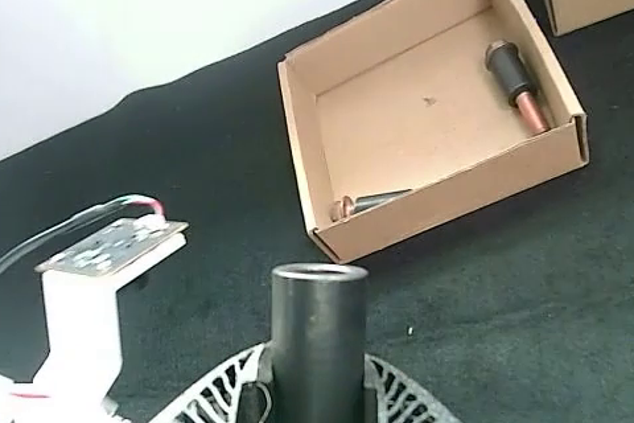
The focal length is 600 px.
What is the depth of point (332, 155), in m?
0.406
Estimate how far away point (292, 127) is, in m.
0.375
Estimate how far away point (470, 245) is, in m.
0.339
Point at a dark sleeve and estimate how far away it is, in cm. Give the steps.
Location: (320, 312)
Edges: (272, 358), (363, 361)
Apparent size = sqrt((363 - 272)^2 + (361 - 358)^2) = 91 px
Real size ≈ 1.9 cm
Depth = focal length * real size / apparent size = 600 * 1.9 / 91 = 12.5 cm
